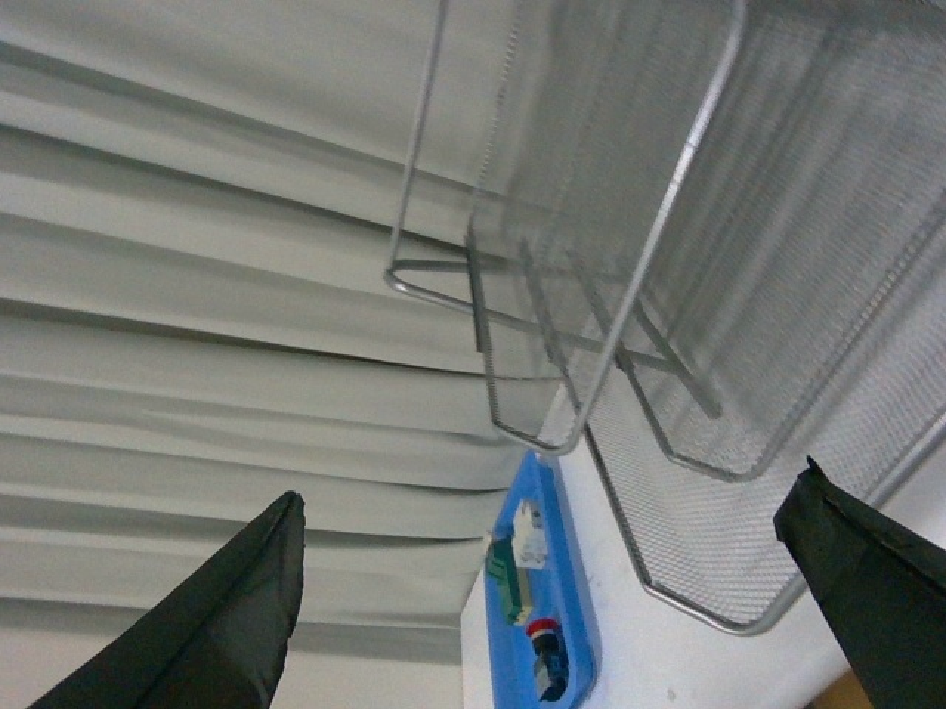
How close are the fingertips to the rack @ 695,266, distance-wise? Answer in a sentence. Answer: The gap is 0.44 metres.
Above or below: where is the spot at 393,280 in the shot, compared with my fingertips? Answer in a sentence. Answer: In the shot, the spot at 393,280 is above the fingertips.
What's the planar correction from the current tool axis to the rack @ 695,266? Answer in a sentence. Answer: It's 0.18 metres to the right and 0.11 metres down.
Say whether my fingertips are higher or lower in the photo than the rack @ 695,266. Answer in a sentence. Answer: In the photo, the fingertips appear lower than the rack @ 695,266.
